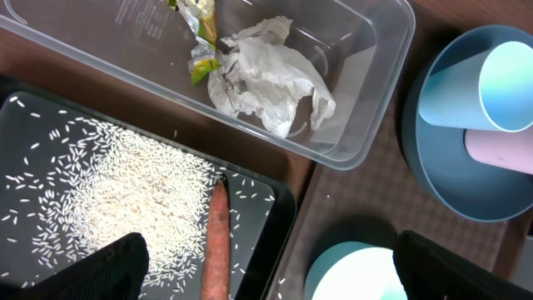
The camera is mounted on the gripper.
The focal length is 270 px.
### If the cup were slid straight toward the carrot, would it move left or right across the image?
left

### If the image is given a quarter turn clockwise, would the carrot end up above or below the cup?
above

